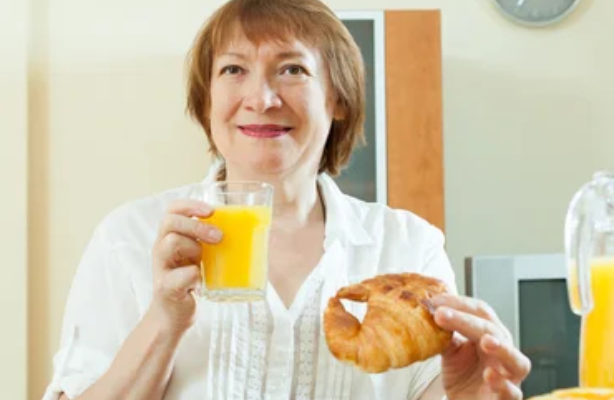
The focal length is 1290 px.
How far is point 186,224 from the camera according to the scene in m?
1.59

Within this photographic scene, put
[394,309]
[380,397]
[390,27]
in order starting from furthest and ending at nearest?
[390,27] → [380,397] → [394,309]

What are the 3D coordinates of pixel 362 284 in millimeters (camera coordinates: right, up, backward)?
(64, -98, -1494)

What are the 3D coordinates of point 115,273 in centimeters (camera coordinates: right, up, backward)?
(-31, -12, -210)

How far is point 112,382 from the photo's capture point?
1.84 metres

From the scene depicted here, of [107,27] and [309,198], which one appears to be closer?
[309,198]

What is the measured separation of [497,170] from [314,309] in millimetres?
1915

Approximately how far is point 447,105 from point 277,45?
5.82 feet

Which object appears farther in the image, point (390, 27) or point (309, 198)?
point (390, 27)

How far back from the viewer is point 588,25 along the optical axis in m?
3.95

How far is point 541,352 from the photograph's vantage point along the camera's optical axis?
10.5 feet

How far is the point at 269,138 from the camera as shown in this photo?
216 cm

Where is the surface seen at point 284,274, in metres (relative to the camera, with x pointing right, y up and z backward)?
(-0.04, -0.12, -2.16)

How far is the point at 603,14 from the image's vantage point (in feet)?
13.0

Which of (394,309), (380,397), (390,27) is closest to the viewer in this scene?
(394,309)

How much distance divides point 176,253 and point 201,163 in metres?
2.22

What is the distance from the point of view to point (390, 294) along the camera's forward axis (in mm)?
1458

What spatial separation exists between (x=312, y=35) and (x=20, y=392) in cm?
187

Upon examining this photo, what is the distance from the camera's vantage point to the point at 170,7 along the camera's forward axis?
3867mm

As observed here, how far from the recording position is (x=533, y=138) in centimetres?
390

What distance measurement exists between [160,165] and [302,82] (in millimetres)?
1679

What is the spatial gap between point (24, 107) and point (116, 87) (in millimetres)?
283
